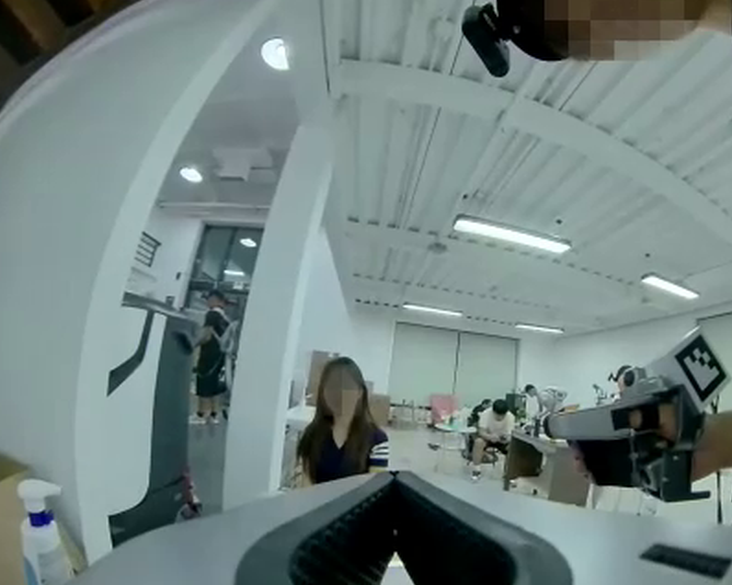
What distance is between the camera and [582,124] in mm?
1405

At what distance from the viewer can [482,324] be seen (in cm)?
502.8

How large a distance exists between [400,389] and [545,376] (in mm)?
2903

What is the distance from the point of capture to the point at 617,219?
7.110 ft

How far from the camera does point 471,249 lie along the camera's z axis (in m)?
3.391

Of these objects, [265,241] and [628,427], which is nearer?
[628,427]

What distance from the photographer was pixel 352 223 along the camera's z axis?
3.373 m

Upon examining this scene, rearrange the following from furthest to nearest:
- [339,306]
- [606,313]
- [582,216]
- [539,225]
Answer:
[339,306], [606,313], [539,225], [582,216]

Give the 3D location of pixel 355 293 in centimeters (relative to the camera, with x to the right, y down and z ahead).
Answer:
(-18.4, 1.2, 504.2)

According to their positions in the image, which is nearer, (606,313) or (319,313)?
(606,313)

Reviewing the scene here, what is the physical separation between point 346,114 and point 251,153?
4.908 m

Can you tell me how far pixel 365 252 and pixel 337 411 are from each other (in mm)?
3137

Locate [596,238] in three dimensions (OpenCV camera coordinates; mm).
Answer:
(2547, -701, 2543)

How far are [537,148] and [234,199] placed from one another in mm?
7641

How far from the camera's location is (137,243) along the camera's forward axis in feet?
2.008

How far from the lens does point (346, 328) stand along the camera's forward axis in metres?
5.995

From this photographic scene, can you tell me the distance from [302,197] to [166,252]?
7.456 meters

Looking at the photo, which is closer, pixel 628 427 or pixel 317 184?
pixel 628 427

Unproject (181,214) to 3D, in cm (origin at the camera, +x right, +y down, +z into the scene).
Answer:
(-527.0, -236.2, 728.8)

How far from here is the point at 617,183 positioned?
1777mm

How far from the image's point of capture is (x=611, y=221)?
7.275 feet

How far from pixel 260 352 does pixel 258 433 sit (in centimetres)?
39.3

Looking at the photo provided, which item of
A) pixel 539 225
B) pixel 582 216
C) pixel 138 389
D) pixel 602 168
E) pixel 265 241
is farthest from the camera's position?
pixel 539 225
